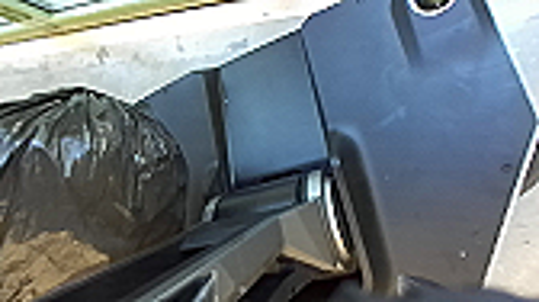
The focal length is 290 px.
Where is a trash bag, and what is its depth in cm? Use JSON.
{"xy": [94, 168], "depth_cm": 27.3}
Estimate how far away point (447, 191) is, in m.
0.362
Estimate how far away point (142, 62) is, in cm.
96.3
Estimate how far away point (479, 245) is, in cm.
34.3
